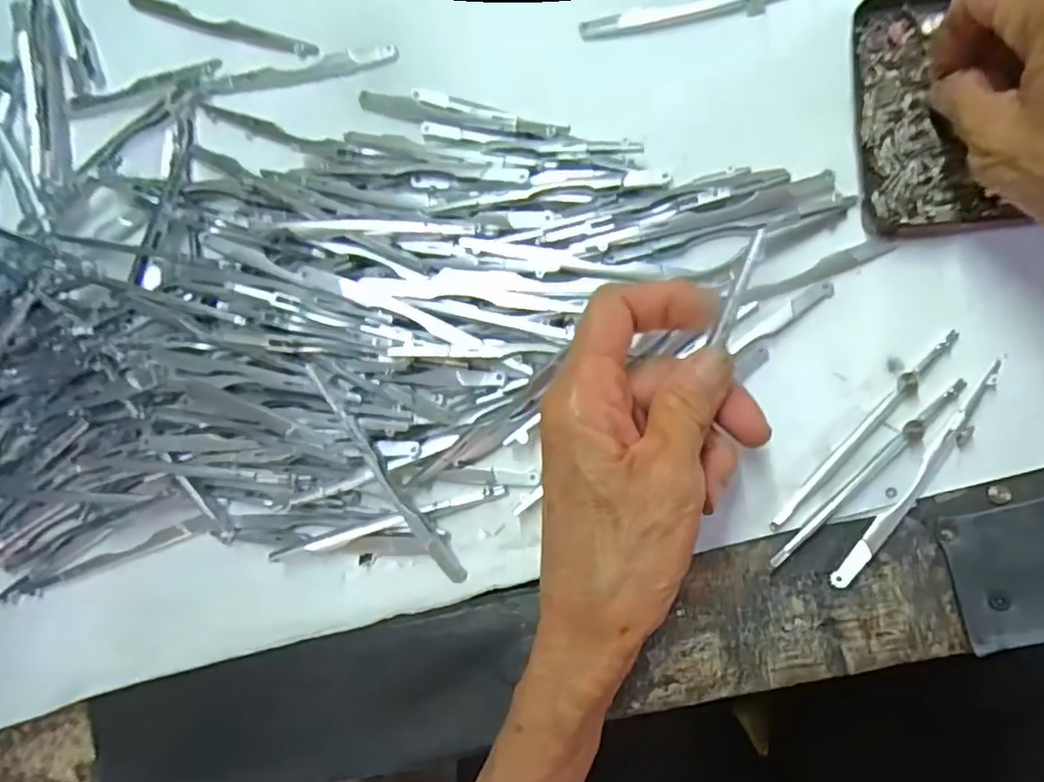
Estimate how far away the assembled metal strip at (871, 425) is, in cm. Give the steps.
Edge pixels: (958, 333), (769, 525)
True span ≈ 10.3 cm
Apparent span = √((958 - 769)² + (525 - 333)²) = 269 px
Focal length ≈ 630 px
Distance from the camera = focal length · true span / apparent span = 630 · 10.3 / 269 = 24.1 cm
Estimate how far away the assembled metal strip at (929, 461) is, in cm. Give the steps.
Edge pixels: (1001, 366), (835, 589)
True span ≈ 10.5 cm
Apparent span = √((1001 - 835)² + (589 - 366)²) = 278 px
Distance from the camera = focal length · true span / apparent span = 630 · 10.5 / 278 = 23.8 cm
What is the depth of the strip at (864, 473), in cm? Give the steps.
Edge pixels: (769, 569), (965, 381)
True span ≈ 10.4 cm
Apparent span = √((965 - 769)² + (569 - 381)²) = 272 px
Distance from the camera = focal length · true span / apparent span = 630 · 10.4 / 272 = 24.1 cm
